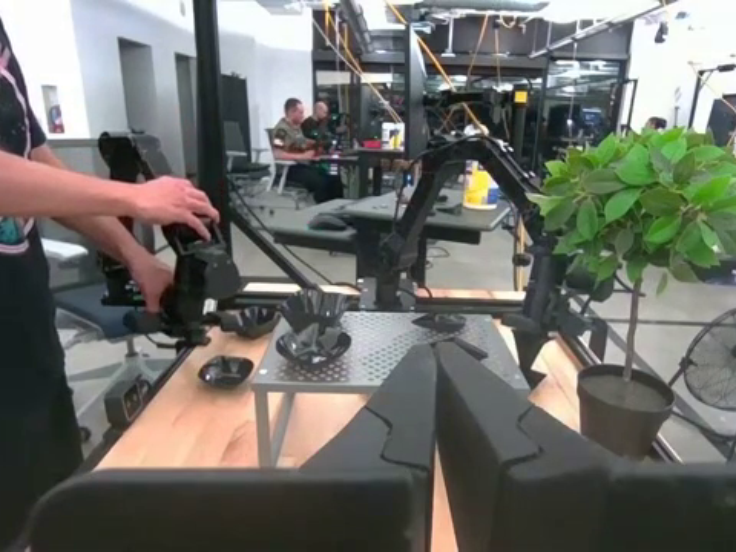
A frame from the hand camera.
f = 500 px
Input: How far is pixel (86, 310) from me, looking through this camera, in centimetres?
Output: 177 cm
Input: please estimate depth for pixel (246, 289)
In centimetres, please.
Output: 116 cm
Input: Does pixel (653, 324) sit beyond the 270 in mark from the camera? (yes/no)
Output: no
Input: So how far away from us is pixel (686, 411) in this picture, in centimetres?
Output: 210 cm
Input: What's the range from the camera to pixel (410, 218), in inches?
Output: 40 in
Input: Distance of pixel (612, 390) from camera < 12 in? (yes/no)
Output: no
